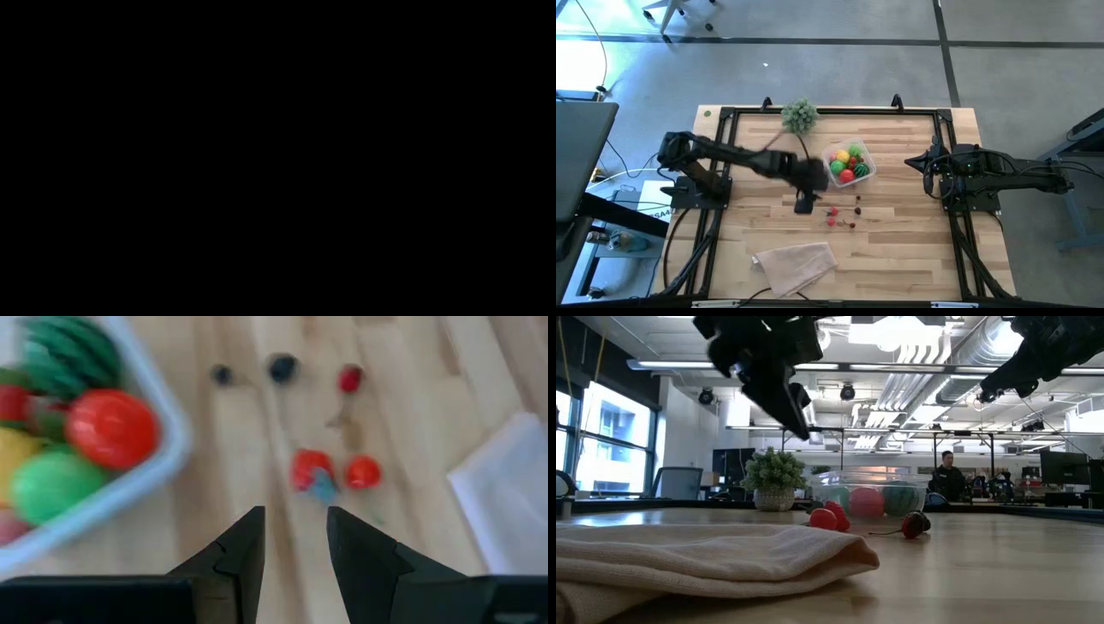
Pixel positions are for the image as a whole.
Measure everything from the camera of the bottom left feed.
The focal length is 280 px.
What is the distance between the camera and the small red tomato near (364, 471)? Tell me briefly. Depth: 20.6 cm.
What is the remaining forward travel for the fingers to reach the strawberry near (310, 470)? Tell me briefly. 9.2 cm more.
If the jaws kept going straight ahead, would they pass within 4 cm of the small red tomato near (364, 471)? Write 1 for yes and 0 for no. 0
Does the strawberry near (310, 470) lie on the left-hand or right-hand side of the gripper? Tell me briefly. For the strawberry near (310, 470), it's right.
